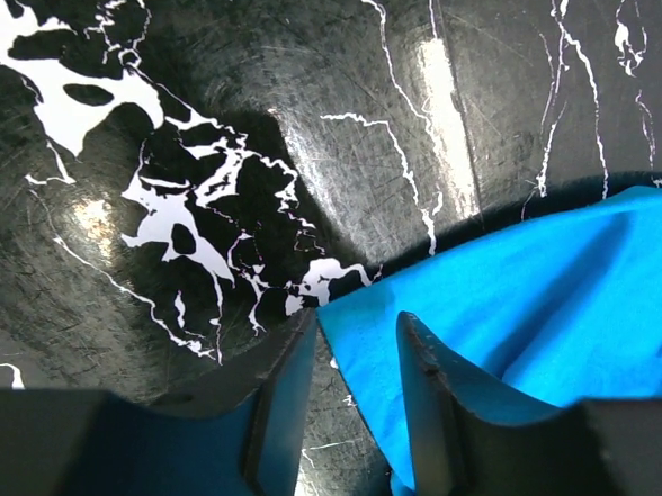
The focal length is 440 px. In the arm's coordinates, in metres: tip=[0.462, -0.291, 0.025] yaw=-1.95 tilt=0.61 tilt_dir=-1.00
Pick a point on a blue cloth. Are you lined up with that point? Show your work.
Blue cloth: pixel (591, 301)
Going straight down, the gripper lands at: (348, 313)
Offset right in the picture ≈ 0.112 m
Offset up in the picture ≈ -0.013 m (measured parallel to the ground, though from here the point appears above the landing spot)
Picture right, in the arm's axes = (cos(yaw), sin(yaw)) = (cos(-1.95), sin(-1.95)) = (-0.370, -0.929)
Picture up, in the arm's axes = (-sin(yaw), cos(yaw)) = (0.929, -0.370)
Move = offset right × picture right + offset up × picture up = 0.112 × (-0.370, -0.929) + (-0.013) × (0.929, -0.370) = (-0.054, -0.099) m
New position = tip + move = (0.462, -0.291) + (-0.054, -0.099) = (0.408, -0.390) m
Distance to move = √((-0.054)² + (-0.099)²) = 0.113 m
Lined up (within 0.02 m)? 0.113 ≥ 0.02, so no
